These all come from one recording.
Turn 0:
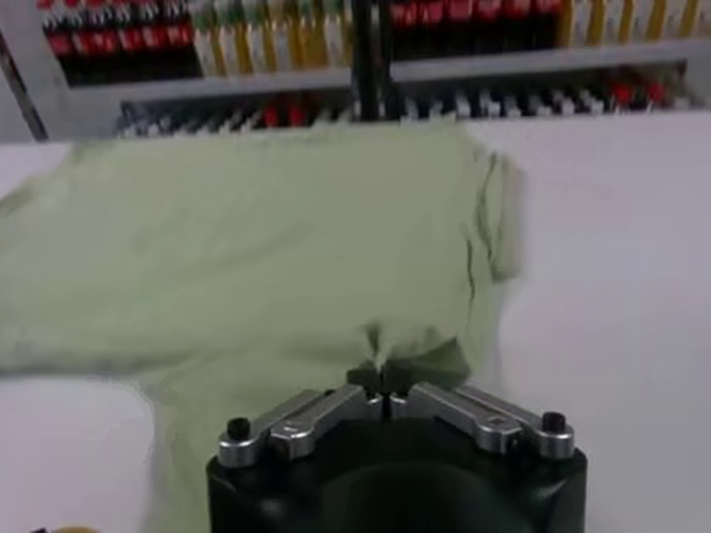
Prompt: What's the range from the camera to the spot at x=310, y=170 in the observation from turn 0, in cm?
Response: 55.0 cm.

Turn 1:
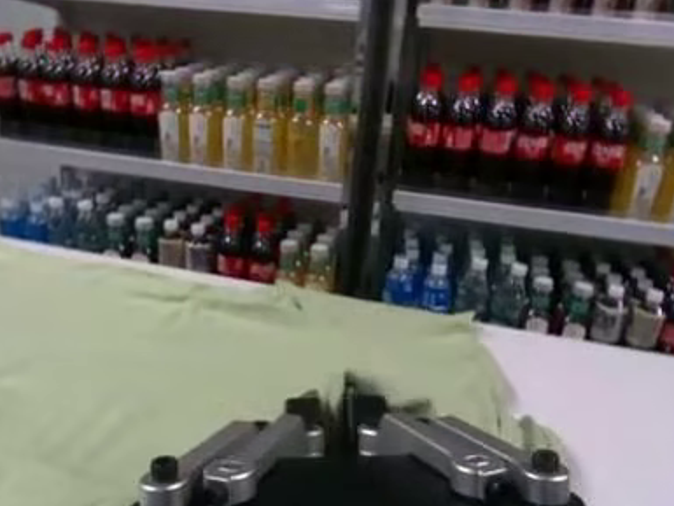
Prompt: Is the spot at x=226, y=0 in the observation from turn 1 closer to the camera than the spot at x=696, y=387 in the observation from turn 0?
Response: No.

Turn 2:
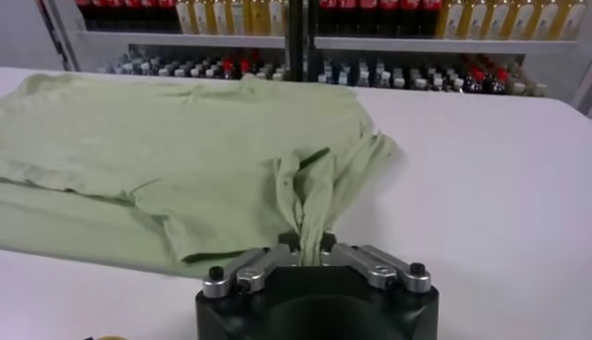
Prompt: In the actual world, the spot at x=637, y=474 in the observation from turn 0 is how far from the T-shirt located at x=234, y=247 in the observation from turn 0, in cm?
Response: 33.6 cm.

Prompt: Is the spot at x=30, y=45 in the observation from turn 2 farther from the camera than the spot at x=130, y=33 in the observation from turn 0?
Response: Yes.

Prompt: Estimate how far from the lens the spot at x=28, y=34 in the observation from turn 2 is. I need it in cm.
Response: 202.2 cm.

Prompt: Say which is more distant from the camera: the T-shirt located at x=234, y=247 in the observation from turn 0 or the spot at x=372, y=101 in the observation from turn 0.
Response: The spot at x=372, y=101 in the observation from turn 0.

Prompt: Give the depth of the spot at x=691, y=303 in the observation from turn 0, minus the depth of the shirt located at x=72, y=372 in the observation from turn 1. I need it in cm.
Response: -6.8 cm.

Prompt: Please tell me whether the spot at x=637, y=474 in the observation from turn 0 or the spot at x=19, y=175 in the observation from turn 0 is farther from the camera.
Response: The spot at x=19, y=175 in the observation from turn 0.

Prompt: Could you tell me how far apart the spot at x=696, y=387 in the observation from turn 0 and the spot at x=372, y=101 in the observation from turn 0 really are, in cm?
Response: 114.6 cm.

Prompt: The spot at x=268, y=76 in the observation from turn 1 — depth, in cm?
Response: 132.4 cm.

